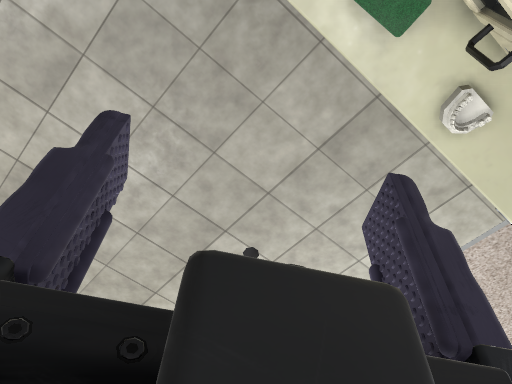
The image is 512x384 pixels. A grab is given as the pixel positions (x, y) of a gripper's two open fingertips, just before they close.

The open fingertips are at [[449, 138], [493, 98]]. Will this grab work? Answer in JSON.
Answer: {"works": true}

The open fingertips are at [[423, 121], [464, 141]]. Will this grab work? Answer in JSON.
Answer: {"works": false, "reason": "slips"}

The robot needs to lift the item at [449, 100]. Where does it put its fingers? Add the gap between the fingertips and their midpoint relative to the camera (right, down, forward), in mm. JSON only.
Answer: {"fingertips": [[439, 129], [487, 93]], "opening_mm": 87, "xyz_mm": [336, -130, 677]}

